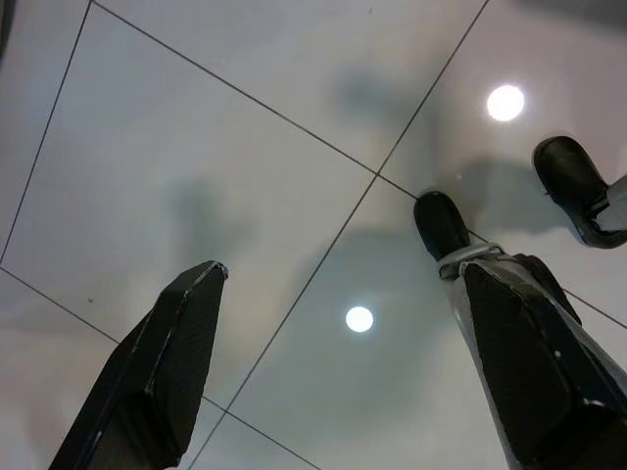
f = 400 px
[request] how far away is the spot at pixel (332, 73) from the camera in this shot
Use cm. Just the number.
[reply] 62
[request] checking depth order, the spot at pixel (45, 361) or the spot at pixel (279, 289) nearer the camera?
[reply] spot at pixel (279, 289)
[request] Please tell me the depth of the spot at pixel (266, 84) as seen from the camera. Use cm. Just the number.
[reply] 64
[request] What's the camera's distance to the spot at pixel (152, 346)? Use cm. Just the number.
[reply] 7
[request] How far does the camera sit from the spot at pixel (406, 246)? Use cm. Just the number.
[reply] 65
